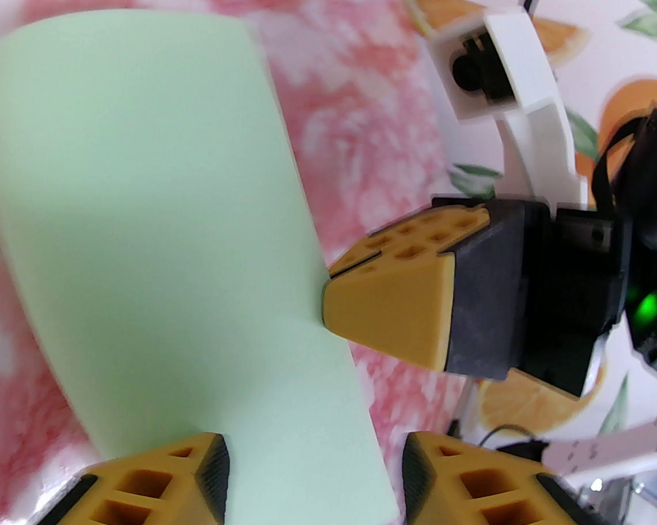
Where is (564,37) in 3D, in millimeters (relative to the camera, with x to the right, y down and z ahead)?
(417, -387, 484)

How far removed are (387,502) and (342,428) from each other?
5.0 centimetres

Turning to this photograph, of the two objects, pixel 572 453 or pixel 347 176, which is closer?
pixel 347 176

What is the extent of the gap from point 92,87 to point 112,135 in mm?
14

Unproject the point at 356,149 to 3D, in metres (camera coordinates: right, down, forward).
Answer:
(0.021, -0.085, 0.285)

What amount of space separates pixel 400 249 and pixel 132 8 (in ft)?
0.469

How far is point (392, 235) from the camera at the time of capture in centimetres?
13.8

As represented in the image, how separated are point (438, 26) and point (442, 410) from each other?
2.084 feet

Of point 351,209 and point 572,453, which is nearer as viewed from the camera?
point 351,209

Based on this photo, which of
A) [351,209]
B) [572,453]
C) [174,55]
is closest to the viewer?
[174,55]

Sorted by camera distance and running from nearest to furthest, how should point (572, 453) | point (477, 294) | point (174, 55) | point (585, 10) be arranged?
1. point (174, 55)
2. point (477, 294)
3. point (572, 453)
4. point (585, 10)

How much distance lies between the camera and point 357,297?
0.113 meters

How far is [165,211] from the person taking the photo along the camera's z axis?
8.6 cm

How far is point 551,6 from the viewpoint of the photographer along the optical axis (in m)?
0.473

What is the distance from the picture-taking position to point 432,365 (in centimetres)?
10.7

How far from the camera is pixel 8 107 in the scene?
60 mm

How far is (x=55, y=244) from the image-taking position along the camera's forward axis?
7.1cm

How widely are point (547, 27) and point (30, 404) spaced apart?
773 millimetres

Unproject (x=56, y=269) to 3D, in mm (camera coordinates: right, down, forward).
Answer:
(-61, 2, 71)

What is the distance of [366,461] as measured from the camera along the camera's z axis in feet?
0.428

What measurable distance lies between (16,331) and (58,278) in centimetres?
3.4

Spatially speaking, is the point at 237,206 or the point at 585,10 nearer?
the point at 237,206

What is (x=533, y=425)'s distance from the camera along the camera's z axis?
2.261ft
